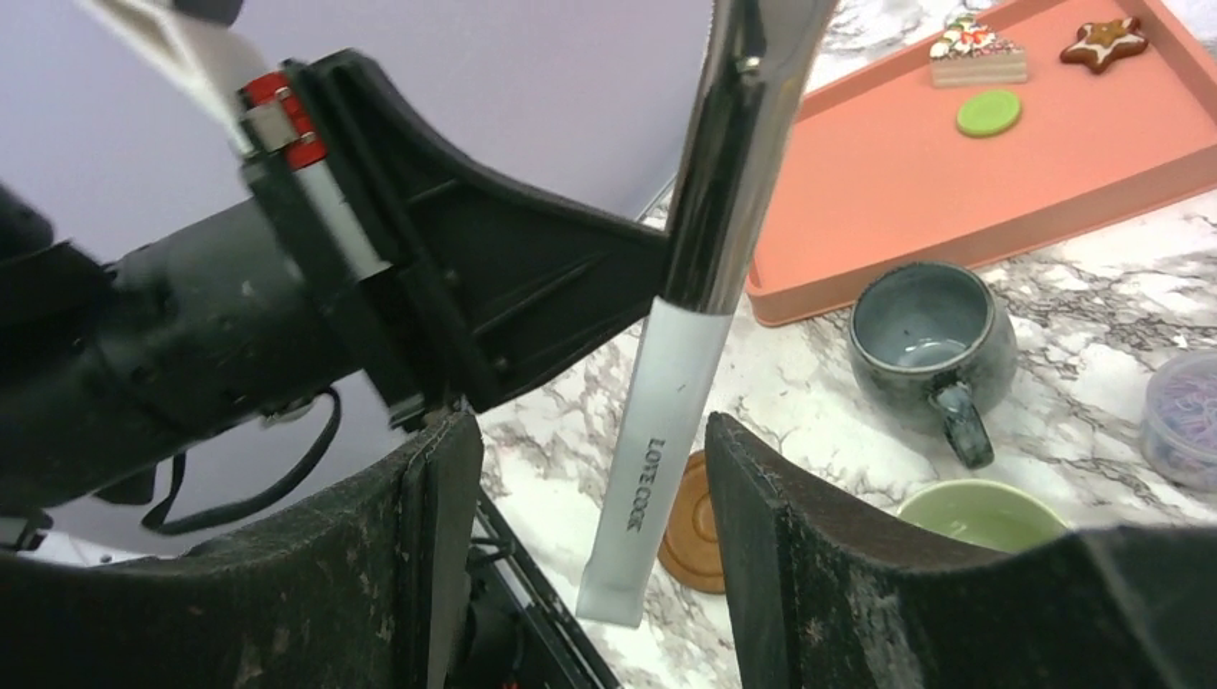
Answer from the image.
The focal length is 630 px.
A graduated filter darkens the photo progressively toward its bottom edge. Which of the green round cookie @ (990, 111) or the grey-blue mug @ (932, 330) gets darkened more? the grey-blue mug
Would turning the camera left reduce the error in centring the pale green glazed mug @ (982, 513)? no
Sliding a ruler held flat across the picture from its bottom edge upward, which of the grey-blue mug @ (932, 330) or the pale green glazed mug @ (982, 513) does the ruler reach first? the pale green glazed mug
